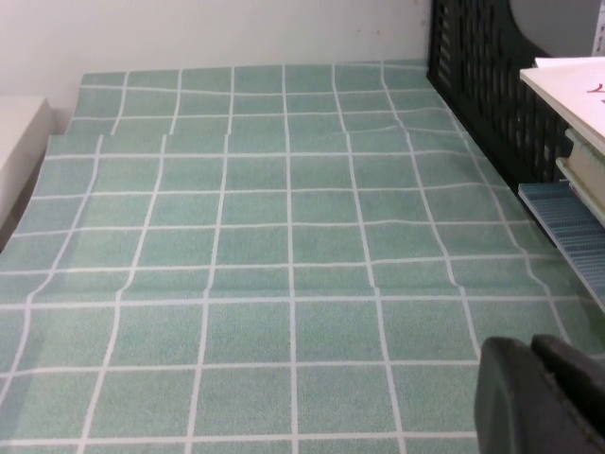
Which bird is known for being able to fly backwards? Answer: The hummingbird is known for being able to fly backwards.
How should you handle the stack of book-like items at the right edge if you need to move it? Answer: I should grip the stack firmly from its sides and keep it level so that nothing slides off.
Depth of the book holder located at (482, 77) from the viewer? Answer in a sentence. Answer: From the viewpoint of this photo, the book holder located at (482, 77) is 43.8 cm away.
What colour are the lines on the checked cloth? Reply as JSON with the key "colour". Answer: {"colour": "white"}
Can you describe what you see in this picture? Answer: A surface covered by a green cloth with a grid pattern, with a black mesh object and a stack of book-like items on the right, a white object at the left edge, and part of my dark gripper at the bottom right.
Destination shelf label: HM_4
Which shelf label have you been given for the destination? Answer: The destination shelf label is HM_4.
